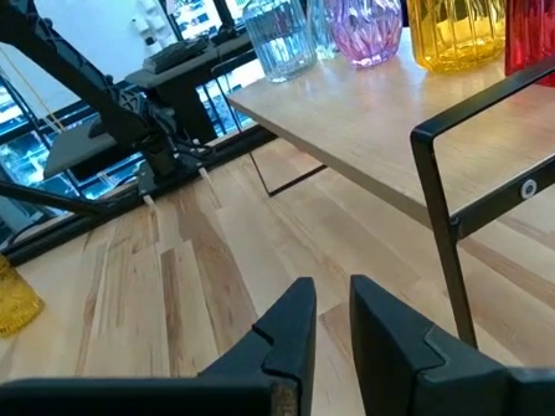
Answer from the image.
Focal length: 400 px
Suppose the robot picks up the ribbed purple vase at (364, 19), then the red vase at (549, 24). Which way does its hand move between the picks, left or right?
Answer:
right
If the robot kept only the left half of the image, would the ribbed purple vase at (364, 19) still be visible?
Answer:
no
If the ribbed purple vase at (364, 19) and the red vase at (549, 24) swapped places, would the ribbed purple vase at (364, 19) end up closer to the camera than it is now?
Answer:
yes
